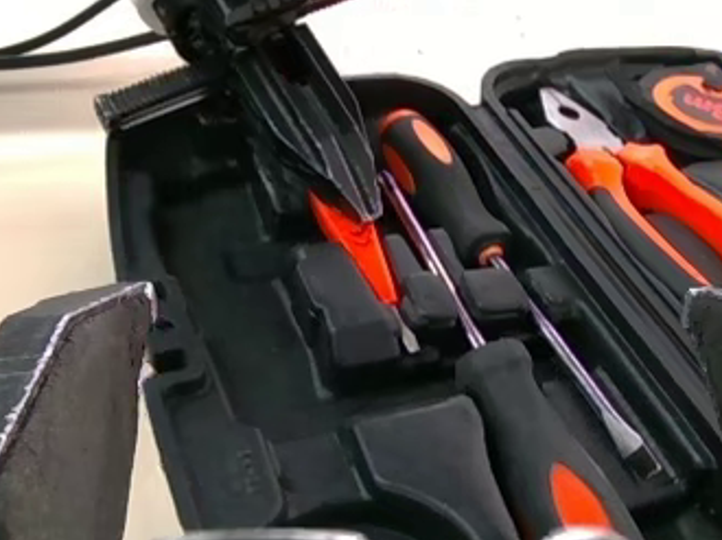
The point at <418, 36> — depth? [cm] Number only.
45.4
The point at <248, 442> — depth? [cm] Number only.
22.0
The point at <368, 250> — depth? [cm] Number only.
28.2
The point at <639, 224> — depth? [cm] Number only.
28.9
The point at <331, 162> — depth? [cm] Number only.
28.8
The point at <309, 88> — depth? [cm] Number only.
29.9
